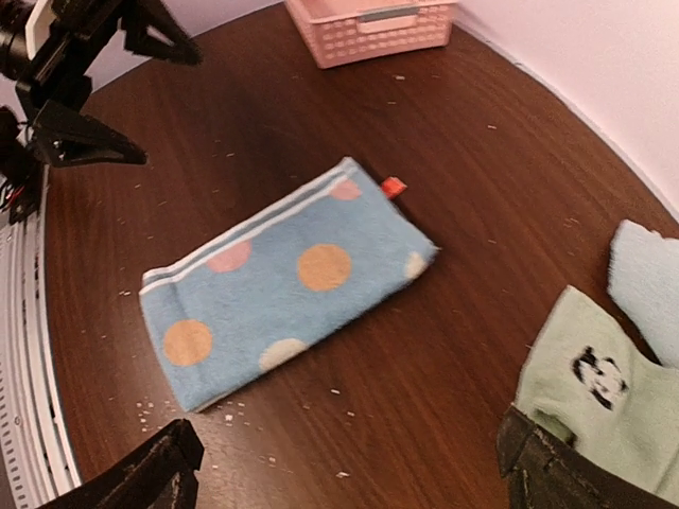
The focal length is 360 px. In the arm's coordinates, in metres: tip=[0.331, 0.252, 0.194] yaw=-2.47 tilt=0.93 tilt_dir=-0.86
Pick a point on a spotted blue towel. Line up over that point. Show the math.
Spotted blue towel: at (279, 281)
Where the gripper would land: (364, 440)
Offset right in the picture ≈ -0.068 m
Offset up in the picture ≈ 0.128 m
Picture right, in the arm's axes = (cos(yaw), sin(yaw)) = (cos(-2.47), sin(-2.47)) = (-0.783, -0.622)
Picture up, in the arm's axes = (-sin(yaw), cos(yaw)) = (0.622, -0.783)
Move = offset right × picture right + offset up × picture up = -0.068 × (-0.783, -0.622) + 0.128 × (0.622, -0.783) = (0.133, -0.058) m
Target = tip + move = (0.331, 0.252) + (0.133, -0.058) = (0.464, 0.194) m
Distance to move = √(0.133² + (-0.058)²) = 0.145 m
Lined up before the move (within 0.02 m)? 0.145 ≥ 0.02, so no
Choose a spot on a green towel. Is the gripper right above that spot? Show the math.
Green towel: at (590, 389)
Where the gripper would land: (364, 440)
Offset right in the picture ≈ 0.173 m
Offset up in the picture ≈ 0.016 m
Picture right, in the arm's axes = (cos(yaw), sin(yaw)) = (cos(-2.47), sin(-2.47)) = (-0.783, -0.622)
Picture up, in the arm's axes = (-sin(yaw), cos(yaw)) = (0.622, -0.783)
Move = offset right × picture right + offset up × picture up = 0.173 × (-0.783, -0.622) + 0.016 × (0.622, -0.783) = (-0.126, -0.120) m
Target = tip + move = (0.331, 0.252) + (-0.126, -0.120) = (0.205, 0.132) m
Distance to move = √((-0.126)² + (-0.120)²) = 0.174 m
Lined up (within 0.02 m)? 0.174 ≥ 0.02, so no
